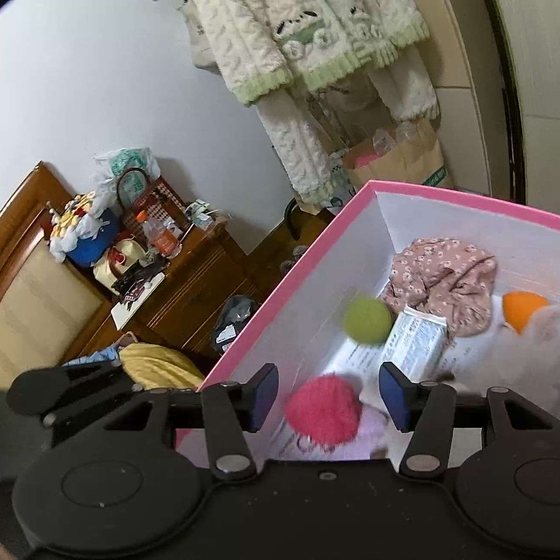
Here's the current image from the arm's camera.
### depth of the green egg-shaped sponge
Roughly 0.263m

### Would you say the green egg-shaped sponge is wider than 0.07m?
No

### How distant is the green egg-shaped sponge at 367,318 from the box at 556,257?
Roughly 0.157m

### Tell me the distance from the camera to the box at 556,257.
Roughly 0.183m

